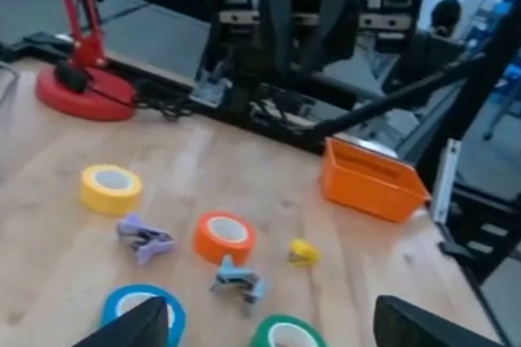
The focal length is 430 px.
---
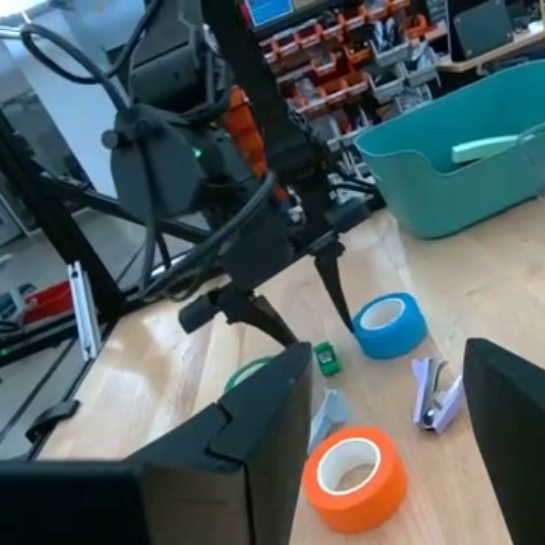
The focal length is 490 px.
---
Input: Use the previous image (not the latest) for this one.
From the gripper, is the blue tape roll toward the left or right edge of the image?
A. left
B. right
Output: A.
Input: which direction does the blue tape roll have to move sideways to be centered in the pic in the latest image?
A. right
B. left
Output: B.
